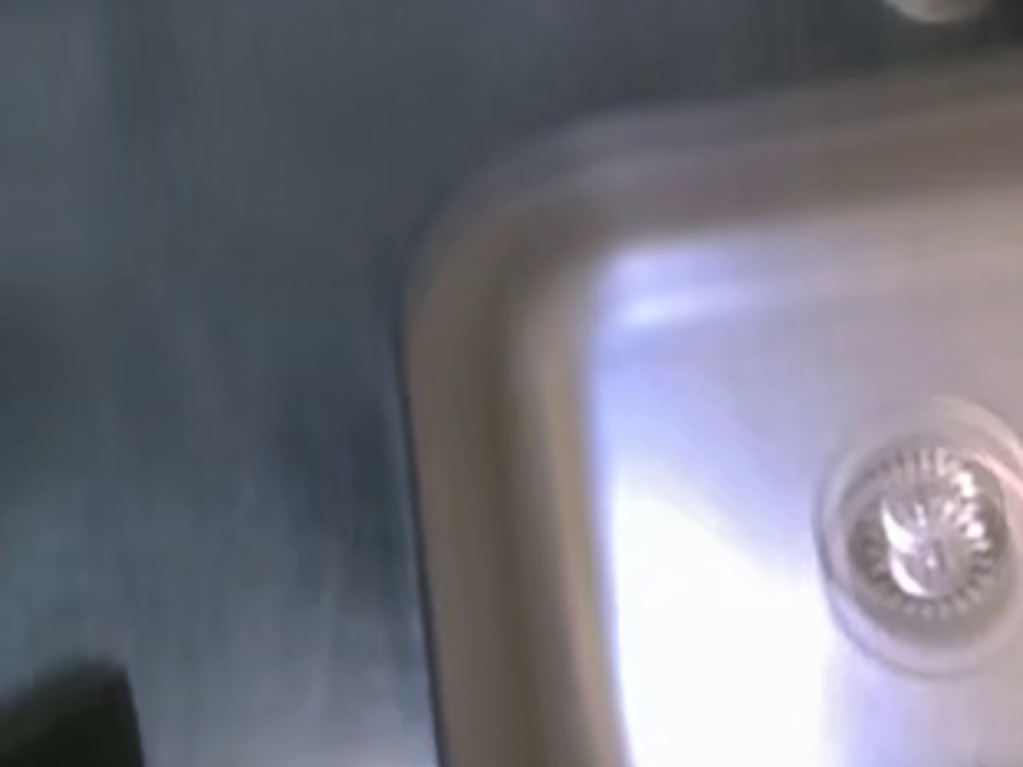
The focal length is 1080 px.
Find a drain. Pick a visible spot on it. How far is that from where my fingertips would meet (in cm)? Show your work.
Where the fingertips would meet: pixel (663, 748), depth ≈ 9.7 cm
Drain: pixel (932, 525), depth ≈ 40.2 cm
Ahead = object depth - fingertip depth = 40.2 - 9.7 = 30.5 cm
Right of the fingertips ≈ 10.2 cm
Down from the fingertips ≈ 2.5 cm
Straight-line distance = √(ahead² + right² + down²) = √(30.5² + 10.2² + 2.5²) = 32.3 cm
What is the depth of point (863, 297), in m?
0.414
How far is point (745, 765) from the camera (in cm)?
39.3
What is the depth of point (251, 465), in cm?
39.8
